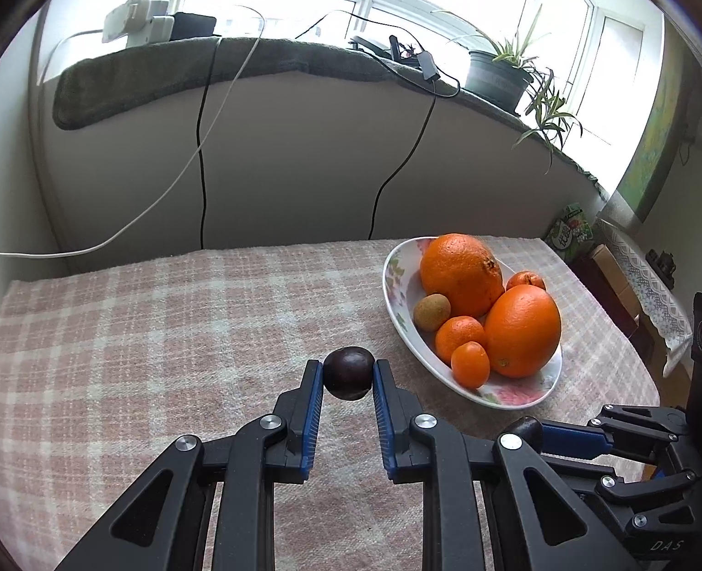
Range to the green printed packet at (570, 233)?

67 cm

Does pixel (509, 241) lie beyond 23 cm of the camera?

yes

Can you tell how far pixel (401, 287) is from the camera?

22 cm

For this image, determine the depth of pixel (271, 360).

17 cm

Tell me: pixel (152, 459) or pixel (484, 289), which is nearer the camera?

pixel (152, 459)

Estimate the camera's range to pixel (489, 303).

20 cm

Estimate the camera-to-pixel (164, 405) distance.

13 cm

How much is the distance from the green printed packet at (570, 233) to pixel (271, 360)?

92 cm

